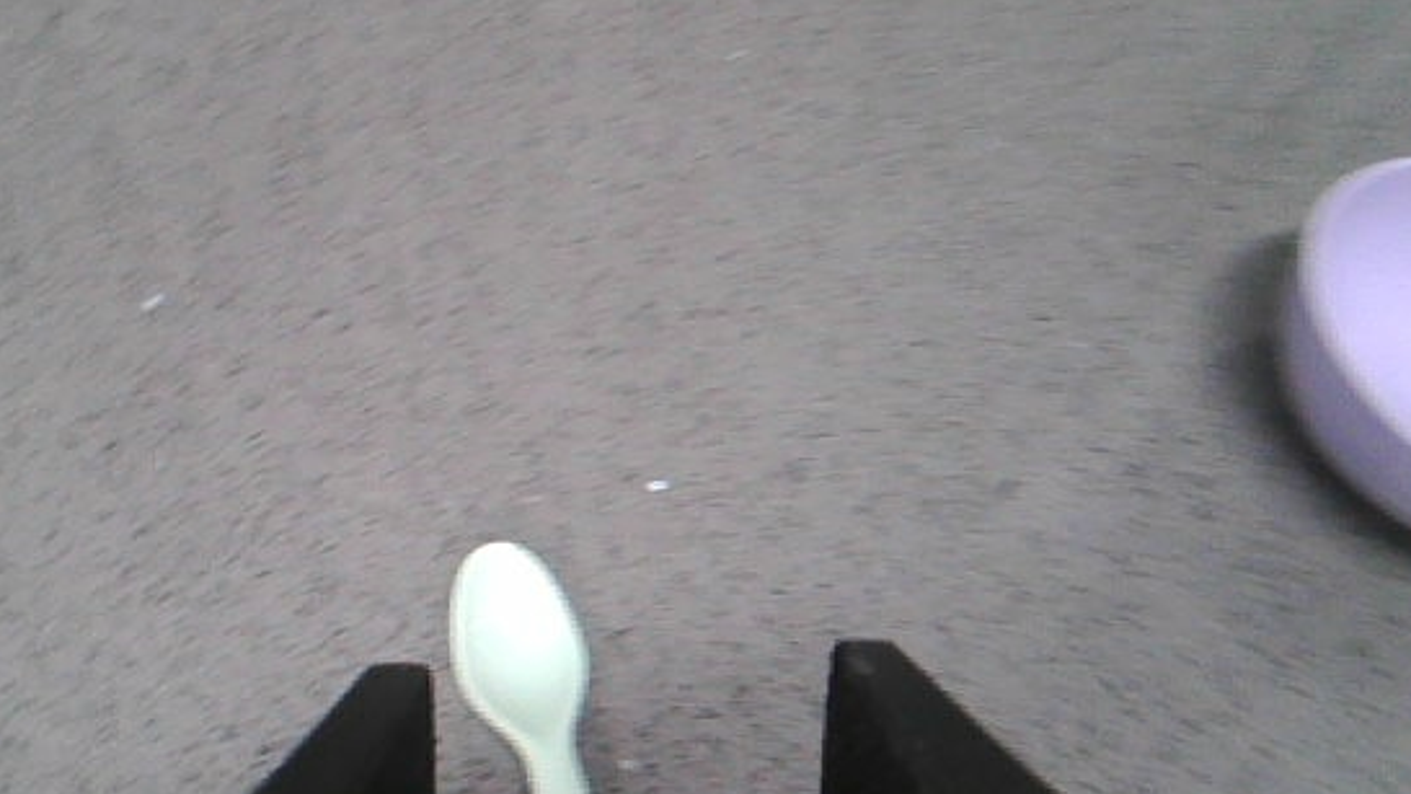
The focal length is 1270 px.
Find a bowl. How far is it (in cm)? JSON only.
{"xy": [1381, 340], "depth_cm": 42.1}
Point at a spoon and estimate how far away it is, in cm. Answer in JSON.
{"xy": [518, 640], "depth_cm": 33.2}
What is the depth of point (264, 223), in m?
0.412
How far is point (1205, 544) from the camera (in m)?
0.386
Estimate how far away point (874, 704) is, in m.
0.103
